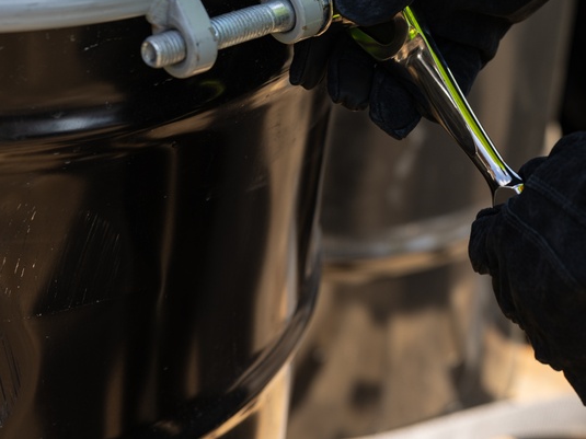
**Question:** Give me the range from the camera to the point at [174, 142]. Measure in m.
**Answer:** 0.923m

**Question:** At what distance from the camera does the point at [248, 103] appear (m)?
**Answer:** 0.950m

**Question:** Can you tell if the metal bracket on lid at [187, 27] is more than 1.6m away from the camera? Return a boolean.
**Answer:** false

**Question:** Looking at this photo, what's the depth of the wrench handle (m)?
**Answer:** 0.981m

